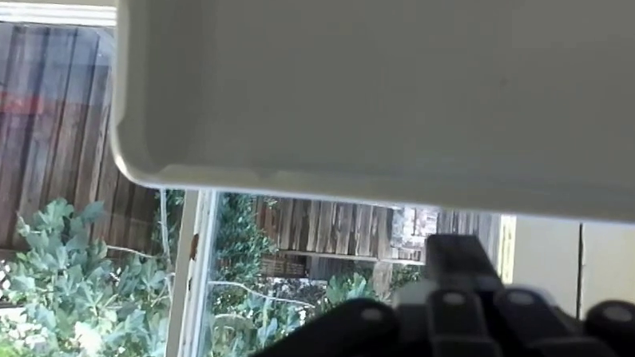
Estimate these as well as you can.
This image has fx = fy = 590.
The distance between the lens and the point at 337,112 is 14.6 centimeters.
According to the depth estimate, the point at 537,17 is 14.6 centimeters from the camera.
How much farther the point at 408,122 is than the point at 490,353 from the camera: 4.7 centimeters.
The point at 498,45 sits 14.6 centimeters from the camera.
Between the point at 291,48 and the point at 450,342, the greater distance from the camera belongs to the point at 291,48.
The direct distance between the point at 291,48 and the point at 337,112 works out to 2.1 centimeters.
